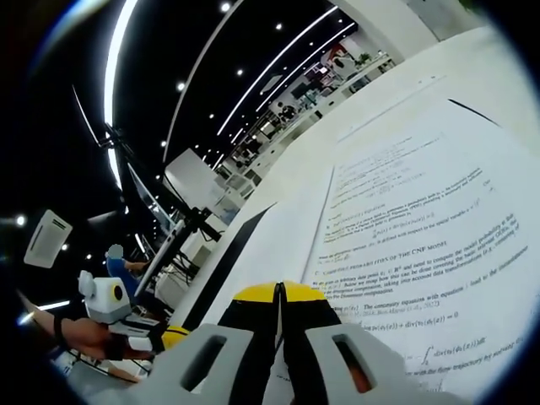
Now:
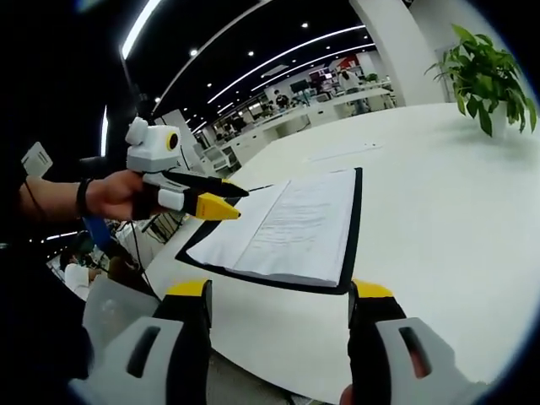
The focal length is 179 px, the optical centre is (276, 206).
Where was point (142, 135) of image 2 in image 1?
moved
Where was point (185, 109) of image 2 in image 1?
[196, 146]
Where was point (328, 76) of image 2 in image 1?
[323, 70]
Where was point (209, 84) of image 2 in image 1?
[211, 115]
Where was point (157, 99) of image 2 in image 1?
[163, 143]
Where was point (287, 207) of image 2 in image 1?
[362, 220]
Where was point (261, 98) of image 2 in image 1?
[268, 116]
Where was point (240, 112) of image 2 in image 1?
[253, 136]
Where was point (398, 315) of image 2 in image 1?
on the gripper
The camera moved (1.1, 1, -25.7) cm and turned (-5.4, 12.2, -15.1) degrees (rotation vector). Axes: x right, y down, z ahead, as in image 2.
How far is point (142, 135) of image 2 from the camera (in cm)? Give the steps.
In image 1: it moved, so can't triangulate
Depth ≈ 16.6 cm
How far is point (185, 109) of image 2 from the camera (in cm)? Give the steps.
In image 1: (196, 146)
Lens distortion: too large to triangulate
Depth ≈ 448.1 cm
